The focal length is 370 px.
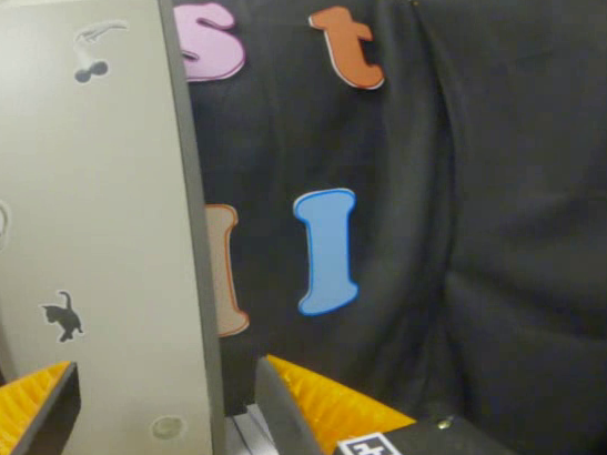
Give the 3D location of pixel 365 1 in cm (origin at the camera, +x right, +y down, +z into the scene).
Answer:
(27.0, -74.1, 87.7)

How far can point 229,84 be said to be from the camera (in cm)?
70.4

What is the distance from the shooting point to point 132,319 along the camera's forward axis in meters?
0.32

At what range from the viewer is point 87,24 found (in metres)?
0.28

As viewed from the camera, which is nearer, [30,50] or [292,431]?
[292,431]

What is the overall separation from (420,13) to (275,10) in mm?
542

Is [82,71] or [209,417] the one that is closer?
[82,71]

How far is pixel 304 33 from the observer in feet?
2.54

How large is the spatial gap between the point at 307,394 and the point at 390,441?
0.04 m

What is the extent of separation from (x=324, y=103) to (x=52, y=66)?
24.05 inches

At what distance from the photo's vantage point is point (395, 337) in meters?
0.93

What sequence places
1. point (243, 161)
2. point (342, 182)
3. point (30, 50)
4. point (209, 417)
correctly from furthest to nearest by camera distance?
point (342, 182)
point (243, 161)
point (209, 417)
point (30, 50)

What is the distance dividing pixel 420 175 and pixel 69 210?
2.651 ft

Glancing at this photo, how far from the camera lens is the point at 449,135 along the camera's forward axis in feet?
3.10

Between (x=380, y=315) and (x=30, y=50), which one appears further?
(x=380, y=315)

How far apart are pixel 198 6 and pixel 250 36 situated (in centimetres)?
15.3

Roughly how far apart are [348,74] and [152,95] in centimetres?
62.5

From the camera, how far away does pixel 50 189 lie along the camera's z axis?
28.0 cm

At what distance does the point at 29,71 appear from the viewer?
258 mm

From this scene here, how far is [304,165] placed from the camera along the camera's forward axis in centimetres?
77.1

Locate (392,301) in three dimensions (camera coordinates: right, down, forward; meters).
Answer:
(0.241, 0.208, 0.890)

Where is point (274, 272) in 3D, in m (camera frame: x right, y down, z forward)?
(-0.060, 0.109, 0.763)

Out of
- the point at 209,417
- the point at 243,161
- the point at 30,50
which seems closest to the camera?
the point at 30,50
